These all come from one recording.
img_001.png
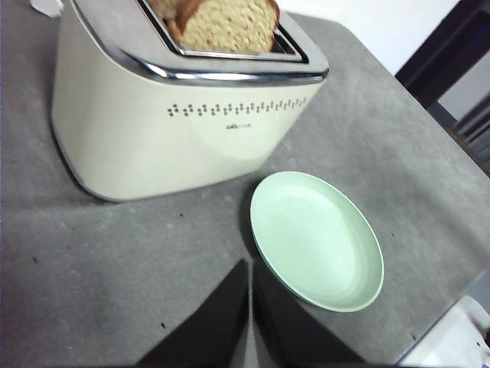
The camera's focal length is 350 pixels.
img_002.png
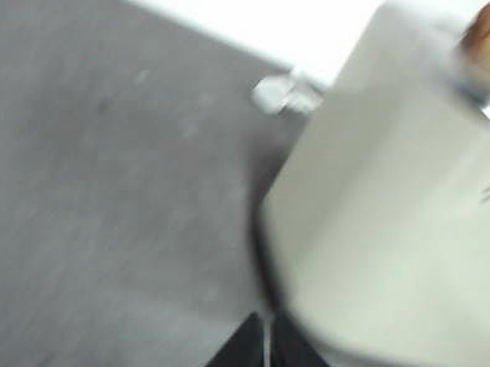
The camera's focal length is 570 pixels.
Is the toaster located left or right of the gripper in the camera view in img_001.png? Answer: Left
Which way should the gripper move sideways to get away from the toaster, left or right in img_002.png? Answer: Left
